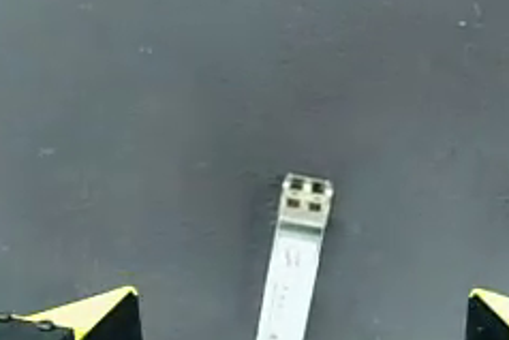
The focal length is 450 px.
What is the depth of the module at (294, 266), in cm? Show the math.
Physical size ≈ 1.4 cm
Endpoints: (267, 262), (318, 271)
Size in pixels = sqrt((318 - 267)^2 + (271 - 262)^2) = 52 px
Depth = focal length * physical size / size in pixels = 450 * 1.4 / 52 = 12.1 cm
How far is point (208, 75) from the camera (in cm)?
13.3
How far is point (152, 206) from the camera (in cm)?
13.1
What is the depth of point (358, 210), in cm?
13.1
